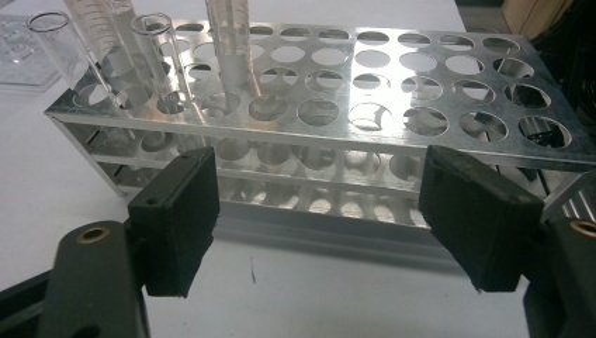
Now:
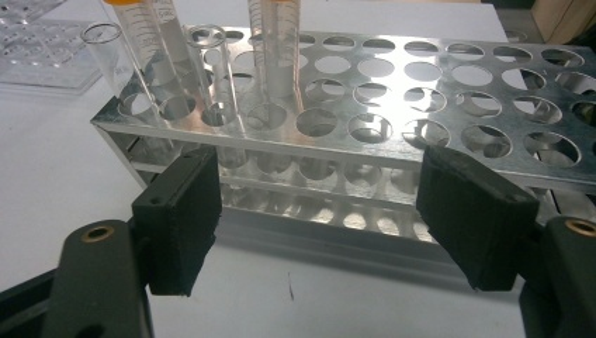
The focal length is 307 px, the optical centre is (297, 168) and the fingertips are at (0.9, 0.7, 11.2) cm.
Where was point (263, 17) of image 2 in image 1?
[212, 7]
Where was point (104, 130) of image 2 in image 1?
[60, 121]
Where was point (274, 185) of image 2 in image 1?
[242, 172]
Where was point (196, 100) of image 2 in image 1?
[152, 90]
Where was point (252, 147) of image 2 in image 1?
[213, 134]
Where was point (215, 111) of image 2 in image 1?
[171, 100]
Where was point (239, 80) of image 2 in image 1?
[199, 71]
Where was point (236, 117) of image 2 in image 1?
[192, 105]
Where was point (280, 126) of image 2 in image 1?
[233, 112]
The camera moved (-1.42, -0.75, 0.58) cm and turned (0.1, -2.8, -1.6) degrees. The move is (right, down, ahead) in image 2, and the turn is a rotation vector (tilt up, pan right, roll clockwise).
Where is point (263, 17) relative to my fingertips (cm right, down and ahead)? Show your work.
In image 1: (212, 7)
Lens distortion: small
Corrected for the turn = (212, 7) rotated by (-0.1, 2.8, 1.6) degrees = (232, 8)
Parallax in x = 232 − 263 = -31 px
Pixels from centre = 232 − 297 = -65 px
Depth = (focal length × move right − pixels from centre × move ahead) ÷ parallax = (307 × (-1.42) − (-65) × 0.58) ÷ (-31) = (-435.94 − (-37.7)) ÷ (-31) = -398.24 ÷ (-31) = 12.8 cm
Right of the camera = (x − centre x) × depth ÷ focal length = (263 − 297) × 12.8 ÷ 307 = -1.4 cm
Down from the camera = (y − centre y) × depth ÷ focal length = (17 − 168) × 12.8 ÷ 307 = -6.3 cm
From the fingertips = (right, down, depth) − fingertips = (-1.4, -6.3, 12.8) − (0.9, 0.7, 11.2) = (-2.3, -7.0, 1.6) cm
Between the fingers? no
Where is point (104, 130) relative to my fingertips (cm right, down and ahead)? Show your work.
In image 1: (60, 121)
Lens distortion: small
Corrected for the turn = (60, 121) rotated by (-0.1, 2.8, 1.6) degrees = (84, 117)
Parallax in x = 84 − 104 = -20 px
Pixels from centre = 84 − 297 = -213 px
Depth = (focal length × move right − pixels from centre × move ahead) ÷ parallax = (307 × (-1.42) − (-213) × 0.58) ÷ (-20) = (-435.94 − (-123.54)) ÷ (-20) = -312.4 ÷ (-20) = 15.6 cm
Right of the camera = (x − centre x) × depth ÷ focal length = (104 − 297) × 15.6 ÷ 307 = -9.8 cm
Down from the camera = (y − centre y) × depth ÷ focal length = (130 − 168) × 15.6 ÷ 307 = -1.9 cm
From the fingertips = (right, down, depth) − fingertips = (-9.8, -1.9, 15.6) − (0.9, 0.7, 11.2) = (-10.7, -2.6, 4.4) cm
Between the fingers? no
